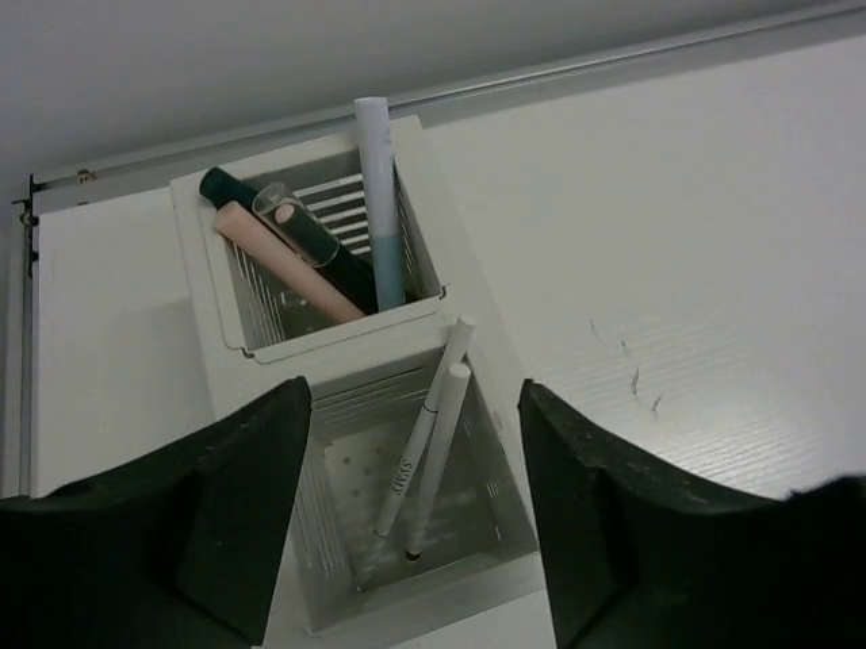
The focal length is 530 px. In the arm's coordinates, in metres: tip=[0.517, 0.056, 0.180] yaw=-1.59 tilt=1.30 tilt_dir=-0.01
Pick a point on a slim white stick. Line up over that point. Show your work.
Slim white stick: pixel (464, 327)
Spot straight below the gripper: (429, 437)
Gap right in the image ≈ 0.014 m
Gap up in the image ≈ 0.031 m
Image right, in the arm's axes = (cos(yaw), sin(yaw)) = (cos(-1.59), sin(-1.59)) = (-0.019, -1.000)
Image up, in the arm's axes = (-sin(yaw), cos(yaw)) = (1.000, -0.019)
Move = gap right · image right + gap up · image up = 0.014 · (-0.019, -1.000) + 0.031 · (1.000, -0.019) = (0.031, -0.015) m
Goal = tip + move = (0.517, 0.056) + (0.031, -0.015) = (0.548, 0.041) m
Distance to move = √(0.031² + (-0.015)²) = 0.034 m
Lined up already (within 0.02 m)? 0.034 ≥ 0.02, so no
